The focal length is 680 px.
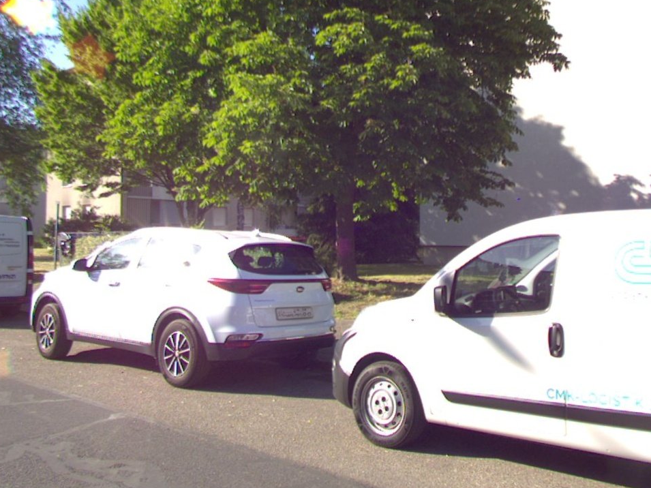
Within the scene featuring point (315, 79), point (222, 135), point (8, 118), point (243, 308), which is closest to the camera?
point (243, 308)

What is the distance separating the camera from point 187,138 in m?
14.1

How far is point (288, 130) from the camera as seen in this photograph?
12.8 meters

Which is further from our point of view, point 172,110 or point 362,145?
point 172,110

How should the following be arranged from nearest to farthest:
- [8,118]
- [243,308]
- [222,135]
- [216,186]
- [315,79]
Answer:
[243,308] < [222,135] < [315,79] < [216,186] < [8,118]

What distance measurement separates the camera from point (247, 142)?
39.1ft

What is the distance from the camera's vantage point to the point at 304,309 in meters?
7.37

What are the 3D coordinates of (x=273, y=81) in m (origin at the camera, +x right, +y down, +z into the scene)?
(-0.81, -2.53, 10.90)

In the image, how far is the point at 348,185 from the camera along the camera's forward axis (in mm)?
12025

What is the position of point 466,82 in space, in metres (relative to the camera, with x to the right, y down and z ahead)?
(2.51, -2.77, 11.71)

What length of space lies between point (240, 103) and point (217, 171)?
1.36 metres

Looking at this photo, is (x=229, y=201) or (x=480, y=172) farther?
(x=229, y=201)

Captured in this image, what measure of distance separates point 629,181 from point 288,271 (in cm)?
1414

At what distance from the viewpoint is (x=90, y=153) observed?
2092 centimetres

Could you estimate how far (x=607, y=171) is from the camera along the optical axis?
1862 centimetres

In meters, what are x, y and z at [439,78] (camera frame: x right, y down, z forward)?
(2.05, -2.88, 11.93)

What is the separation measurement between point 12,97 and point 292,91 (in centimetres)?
3021

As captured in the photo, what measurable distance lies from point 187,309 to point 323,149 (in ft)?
17.8

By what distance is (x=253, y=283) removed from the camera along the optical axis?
7.08 meters

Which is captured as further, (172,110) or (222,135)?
(172,110)

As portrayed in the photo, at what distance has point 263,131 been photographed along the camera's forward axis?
1174 centimetres

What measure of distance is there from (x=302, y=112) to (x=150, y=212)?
3949 centimetres

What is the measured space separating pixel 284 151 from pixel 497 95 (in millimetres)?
4615
